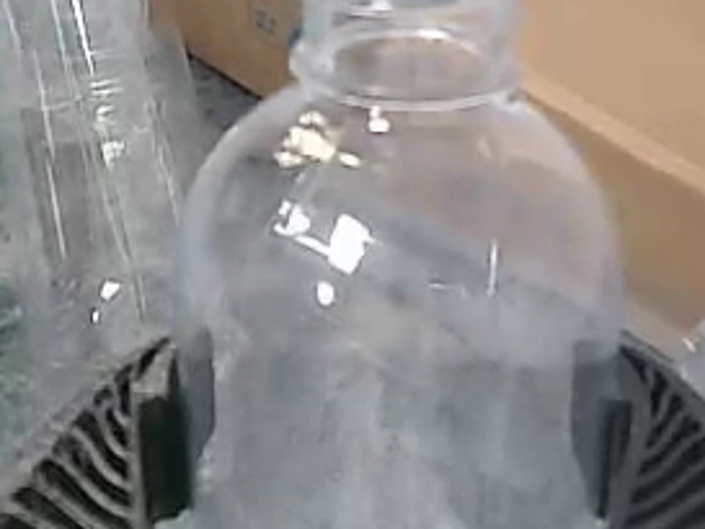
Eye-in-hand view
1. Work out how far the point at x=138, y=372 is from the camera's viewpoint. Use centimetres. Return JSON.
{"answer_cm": 12.3}
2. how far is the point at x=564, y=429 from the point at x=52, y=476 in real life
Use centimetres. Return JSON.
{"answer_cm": 5.1}
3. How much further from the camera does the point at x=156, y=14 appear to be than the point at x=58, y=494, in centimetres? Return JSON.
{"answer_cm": 17.7}
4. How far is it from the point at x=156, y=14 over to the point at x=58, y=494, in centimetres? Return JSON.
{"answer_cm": 19.6}
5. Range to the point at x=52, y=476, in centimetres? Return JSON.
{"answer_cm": 10.6}
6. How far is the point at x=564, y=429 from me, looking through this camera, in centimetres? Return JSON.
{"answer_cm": 12.3}
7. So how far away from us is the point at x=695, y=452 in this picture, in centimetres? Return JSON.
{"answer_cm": 10.7}
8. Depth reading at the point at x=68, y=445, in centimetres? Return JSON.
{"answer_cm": 11.0}
